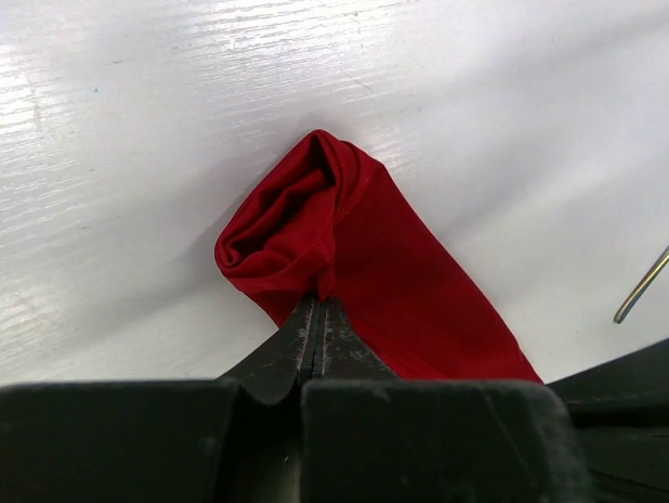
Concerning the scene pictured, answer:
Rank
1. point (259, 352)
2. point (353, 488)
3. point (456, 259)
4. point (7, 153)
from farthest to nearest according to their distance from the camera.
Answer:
point (456, 259)
point (7, 153)
point (259, 352)
point (353, 488)

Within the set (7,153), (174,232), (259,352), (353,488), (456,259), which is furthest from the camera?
(456,259)

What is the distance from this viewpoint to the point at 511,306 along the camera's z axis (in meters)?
0.269

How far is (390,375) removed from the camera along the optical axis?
79 millimetres

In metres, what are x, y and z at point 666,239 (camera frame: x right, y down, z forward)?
(0.263, -0.010, 0.330)

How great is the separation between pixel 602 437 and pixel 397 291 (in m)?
0.118

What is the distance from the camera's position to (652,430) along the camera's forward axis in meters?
0.093

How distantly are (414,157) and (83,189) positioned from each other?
0.448ft

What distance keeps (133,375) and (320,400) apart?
16.6 centimetres

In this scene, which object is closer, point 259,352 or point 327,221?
point 259,352

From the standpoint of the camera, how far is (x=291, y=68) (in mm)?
162

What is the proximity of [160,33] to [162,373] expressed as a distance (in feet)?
0.427

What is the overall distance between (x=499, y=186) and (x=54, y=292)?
8.35 inches

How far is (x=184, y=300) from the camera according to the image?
17.2cm

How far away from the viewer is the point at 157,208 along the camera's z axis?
6.16 inches

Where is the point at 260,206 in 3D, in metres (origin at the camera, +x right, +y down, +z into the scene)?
(-0.029, -0.018, 0.166)

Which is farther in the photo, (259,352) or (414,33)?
(414,33)

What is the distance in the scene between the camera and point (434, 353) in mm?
232

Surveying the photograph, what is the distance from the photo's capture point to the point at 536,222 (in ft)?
0.832

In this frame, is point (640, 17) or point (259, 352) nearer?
point (259, 352)

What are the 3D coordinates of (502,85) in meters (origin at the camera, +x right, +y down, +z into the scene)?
(0.084, -0.083, 0.209)

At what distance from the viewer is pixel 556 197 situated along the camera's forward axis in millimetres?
255

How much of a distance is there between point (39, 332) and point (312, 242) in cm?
10.4
